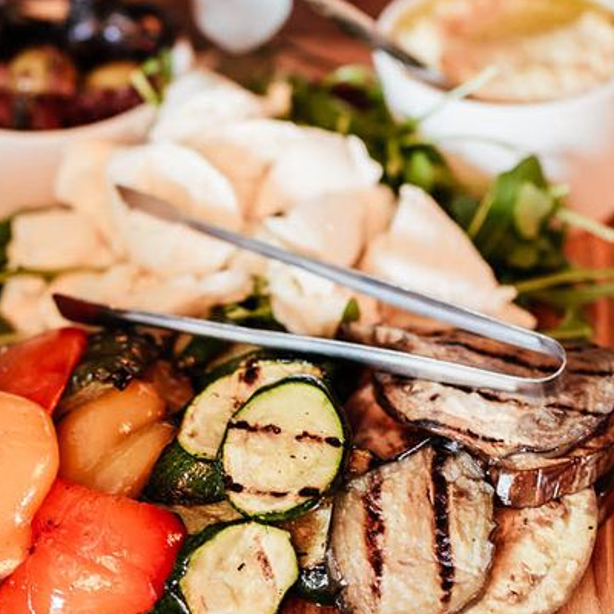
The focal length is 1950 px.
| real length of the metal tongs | 17 centimeters. |
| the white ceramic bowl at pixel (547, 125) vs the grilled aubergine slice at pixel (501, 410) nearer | The grilled aubergine slice. |
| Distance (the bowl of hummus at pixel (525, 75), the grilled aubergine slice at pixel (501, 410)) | 18 centimeters. |
